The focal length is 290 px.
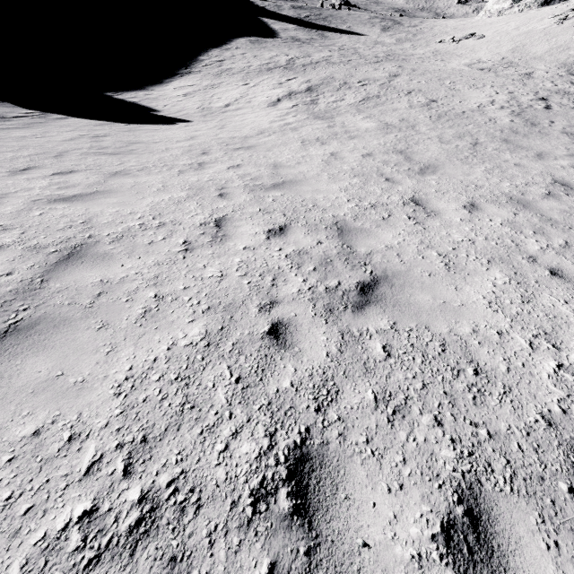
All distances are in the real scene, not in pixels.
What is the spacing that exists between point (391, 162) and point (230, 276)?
22.3ft

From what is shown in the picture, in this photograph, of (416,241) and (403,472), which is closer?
(403,472)

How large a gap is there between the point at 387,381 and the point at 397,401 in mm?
196

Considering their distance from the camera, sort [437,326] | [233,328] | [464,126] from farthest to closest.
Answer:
[464,126], [437,326], [233,328]

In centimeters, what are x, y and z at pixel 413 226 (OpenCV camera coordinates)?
(229, -110, 523)

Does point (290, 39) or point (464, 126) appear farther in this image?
point (290, 39)

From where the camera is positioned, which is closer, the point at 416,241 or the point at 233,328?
the point at 233,328

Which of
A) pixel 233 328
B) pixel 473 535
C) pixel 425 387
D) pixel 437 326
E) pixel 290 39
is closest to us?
pixel 473 535

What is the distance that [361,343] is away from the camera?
296 centimetres

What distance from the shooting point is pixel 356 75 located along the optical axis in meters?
21.8

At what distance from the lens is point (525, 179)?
282 inches

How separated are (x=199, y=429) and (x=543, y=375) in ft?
10.5

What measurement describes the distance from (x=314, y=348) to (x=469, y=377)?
1481 millimetres

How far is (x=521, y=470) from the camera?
2082mm

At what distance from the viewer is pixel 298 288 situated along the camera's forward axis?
143 inches

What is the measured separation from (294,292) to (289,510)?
2.20 metres

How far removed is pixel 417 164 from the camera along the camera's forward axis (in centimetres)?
815

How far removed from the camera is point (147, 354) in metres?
2.70

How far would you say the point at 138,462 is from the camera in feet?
6.45

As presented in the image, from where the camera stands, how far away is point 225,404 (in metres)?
2.33

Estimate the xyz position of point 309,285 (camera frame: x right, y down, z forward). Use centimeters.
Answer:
(29, -2, 369)

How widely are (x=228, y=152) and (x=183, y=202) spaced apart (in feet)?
15.4

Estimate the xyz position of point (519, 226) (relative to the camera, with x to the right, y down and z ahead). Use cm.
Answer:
(422, -110, 520)
